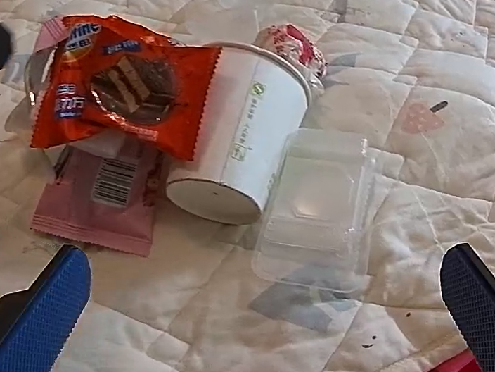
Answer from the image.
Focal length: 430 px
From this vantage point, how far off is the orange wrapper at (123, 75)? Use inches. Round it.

approx. 9 in

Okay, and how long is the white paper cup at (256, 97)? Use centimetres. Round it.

approx. 10 cm

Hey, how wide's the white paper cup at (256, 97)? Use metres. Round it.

approx. 0.05 m

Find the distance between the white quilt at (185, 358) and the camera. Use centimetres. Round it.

approx. 19 cm

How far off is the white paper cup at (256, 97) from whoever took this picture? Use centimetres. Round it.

approx. 23 cm

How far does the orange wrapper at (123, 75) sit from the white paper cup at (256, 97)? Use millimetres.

approx. 71 mm

